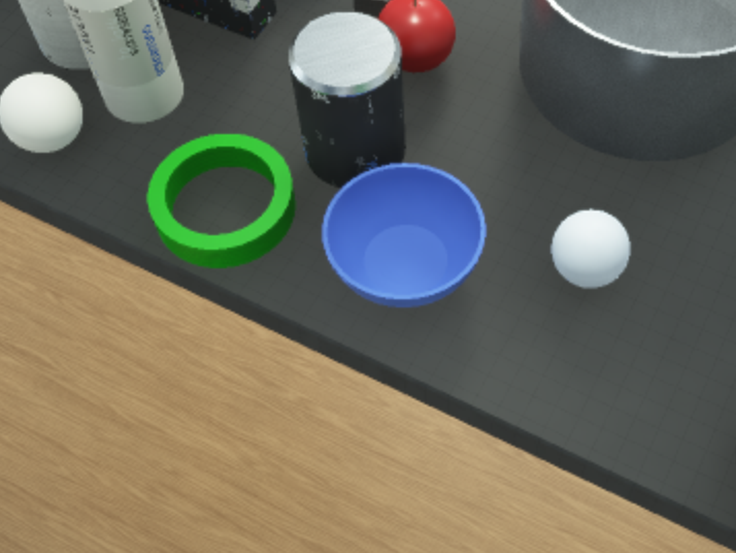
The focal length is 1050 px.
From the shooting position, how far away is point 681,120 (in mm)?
724

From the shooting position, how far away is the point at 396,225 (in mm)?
744

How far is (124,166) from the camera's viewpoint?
0.790 meters

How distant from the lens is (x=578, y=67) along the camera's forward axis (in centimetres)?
71.5

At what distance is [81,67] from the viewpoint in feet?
2.734

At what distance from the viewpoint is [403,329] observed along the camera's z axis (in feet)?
2.316

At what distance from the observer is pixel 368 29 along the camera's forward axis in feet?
2.293
